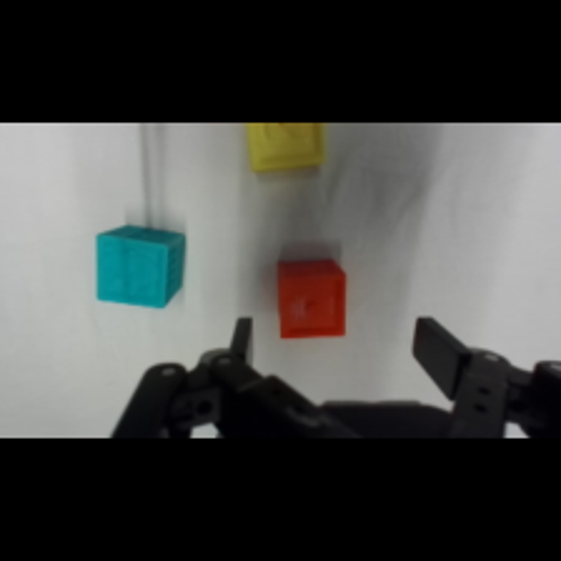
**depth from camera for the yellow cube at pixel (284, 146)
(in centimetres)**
21.7 cm

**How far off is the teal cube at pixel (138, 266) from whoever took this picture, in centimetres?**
24.3 cm

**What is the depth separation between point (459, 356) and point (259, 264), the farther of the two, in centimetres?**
17.7 cm

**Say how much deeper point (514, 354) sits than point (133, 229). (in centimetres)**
5.5 cm

